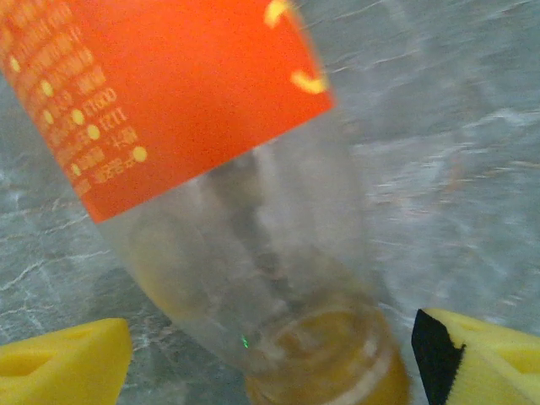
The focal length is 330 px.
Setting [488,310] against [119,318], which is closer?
[119,318]

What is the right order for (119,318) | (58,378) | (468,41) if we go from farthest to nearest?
(468,41)
(119,318)
(58,378)

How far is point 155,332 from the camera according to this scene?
105 millimetres

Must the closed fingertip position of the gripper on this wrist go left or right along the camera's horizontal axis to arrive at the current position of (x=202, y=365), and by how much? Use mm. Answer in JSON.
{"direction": "left", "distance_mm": 22}

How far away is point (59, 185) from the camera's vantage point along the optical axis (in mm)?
102

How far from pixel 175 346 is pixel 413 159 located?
10.0 cm

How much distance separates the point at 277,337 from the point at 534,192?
0.338 ft

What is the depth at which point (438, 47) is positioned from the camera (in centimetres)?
11.4

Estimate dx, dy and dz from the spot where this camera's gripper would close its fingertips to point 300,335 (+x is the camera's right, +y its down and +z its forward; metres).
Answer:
(0.009, 0.005, 0.006)

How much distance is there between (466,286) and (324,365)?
5.8 centimetres

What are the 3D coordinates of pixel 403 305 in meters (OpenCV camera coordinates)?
(0.047, 0.035, 0.112)

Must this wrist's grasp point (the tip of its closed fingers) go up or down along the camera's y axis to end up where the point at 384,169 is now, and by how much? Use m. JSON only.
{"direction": "up", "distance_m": 0.046}

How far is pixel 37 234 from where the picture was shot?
102mm

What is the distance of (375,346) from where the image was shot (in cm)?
10.3

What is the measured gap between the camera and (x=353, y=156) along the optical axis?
0.111 meters

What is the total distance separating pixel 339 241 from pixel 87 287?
8.1 cm

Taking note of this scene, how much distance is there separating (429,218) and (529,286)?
0.044 m

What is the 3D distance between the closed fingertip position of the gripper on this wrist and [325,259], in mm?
27

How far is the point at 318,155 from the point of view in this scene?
107 millimetres

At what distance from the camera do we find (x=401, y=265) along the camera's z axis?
112 millimetres

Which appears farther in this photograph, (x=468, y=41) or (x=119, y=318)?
(x=468, y=41)

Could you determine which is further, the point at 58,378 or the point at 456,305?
the point at 456,305

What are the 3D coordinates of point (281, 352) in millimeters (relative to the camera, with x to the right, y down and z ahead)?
(5, 45, 99)

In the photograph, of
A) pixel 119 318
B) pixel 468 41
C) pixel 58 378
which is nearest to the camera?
pixel 58 378

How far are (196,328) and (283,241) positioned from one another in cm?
3.8

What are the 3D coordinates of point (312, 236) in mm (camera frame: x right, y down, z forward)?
(15, 11, 105)

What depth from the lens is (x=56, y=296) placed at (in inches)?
4.02
